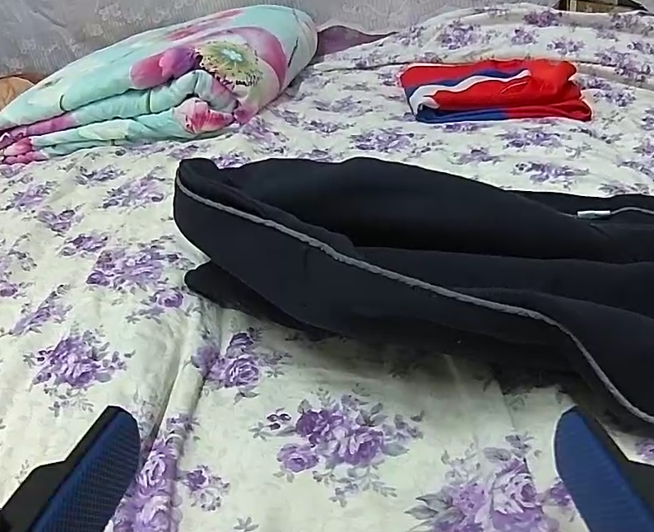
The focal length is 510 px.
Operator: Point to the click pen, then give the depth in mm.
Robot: I can't tell, because I don't see any click pen.
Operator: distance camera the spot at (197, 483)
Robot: 196 mm
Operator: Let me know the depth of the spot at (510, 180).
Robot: 407 mm
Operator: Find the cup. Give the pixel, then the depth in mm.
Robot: The camera can't see the cup from here.
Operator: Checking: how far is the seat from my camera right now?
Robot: I can't see the seat here.
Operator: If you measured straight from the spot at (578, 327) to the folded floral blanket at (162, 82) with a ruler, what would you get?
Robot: 571 mm
